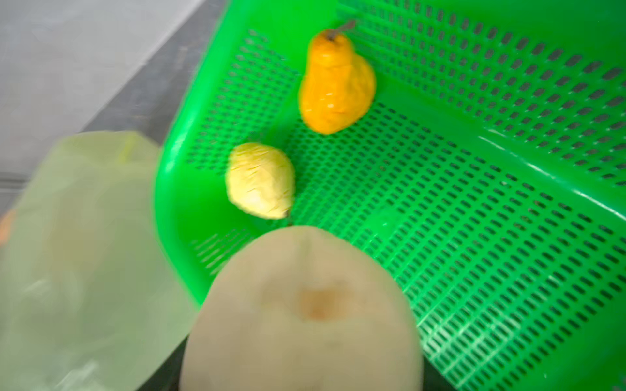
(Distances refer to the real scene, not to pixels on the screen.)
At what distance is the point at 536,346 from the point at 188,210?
309 mm

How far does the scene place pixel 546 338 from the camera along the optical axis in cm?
15.7

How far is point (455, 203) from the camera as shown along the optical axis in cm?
18.3

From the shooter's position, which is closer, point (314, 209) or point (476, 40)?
point (476, 40)

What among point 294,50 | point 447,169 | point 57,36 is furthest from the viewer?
point 57,36

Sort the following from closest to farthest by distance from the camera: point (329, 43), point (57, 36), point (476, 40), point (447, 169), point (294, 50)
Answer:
point (476, 40), point (329, 43), point (447, 169), point (294, 50), point (57, 36)

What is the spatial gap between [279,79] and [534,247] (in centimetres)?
25.2

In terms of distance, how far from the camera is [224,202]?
256 mm

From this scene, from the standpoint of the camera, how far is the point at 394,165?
0.668 ft

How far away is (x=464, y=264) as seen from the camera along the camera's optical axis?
0.586 ft

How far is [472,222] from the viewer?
6.99 inches

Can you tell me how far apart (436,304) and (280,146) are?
211 mm

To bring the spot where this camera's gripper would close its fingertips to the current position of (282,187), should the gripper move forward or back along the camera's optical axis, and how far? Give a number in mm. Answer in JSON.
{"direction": "forward", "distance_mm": 115}

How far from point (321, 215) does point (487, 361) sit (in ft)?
0.559

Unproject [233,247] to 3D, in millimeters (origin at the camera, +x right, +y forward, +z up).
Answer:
(-72, 232, -51)

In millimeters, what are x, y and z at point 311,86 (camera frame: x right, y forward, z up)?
(8, 182, 84)

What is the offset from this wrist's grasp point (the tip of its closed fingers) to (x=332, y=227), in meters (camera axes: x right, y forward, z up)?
(0.030, 0.130, 0.021)

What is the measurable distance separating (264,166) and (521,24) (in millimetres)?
181

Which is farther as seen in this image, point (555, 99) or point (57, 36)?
point (57, 36)

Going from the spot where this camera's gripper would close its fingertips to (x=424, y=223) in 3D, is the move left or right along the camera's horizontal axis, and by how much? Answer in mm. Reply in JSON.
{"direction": "right", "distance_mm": 107}

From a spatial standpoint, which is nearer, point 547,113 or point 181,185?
point 547,113

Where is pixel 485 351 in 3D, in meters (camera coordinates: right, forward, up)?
(0.144, 0.171, -0.114)

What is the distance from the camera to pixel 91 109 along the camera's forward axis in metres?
0.469

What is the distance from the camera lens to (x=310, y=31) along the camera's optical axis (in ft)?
0.630

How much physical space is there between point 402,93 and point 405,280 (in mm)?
156

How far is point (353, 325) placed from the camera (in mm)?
65

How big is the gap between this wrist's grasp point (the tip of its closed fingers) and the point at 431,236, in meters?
0.147
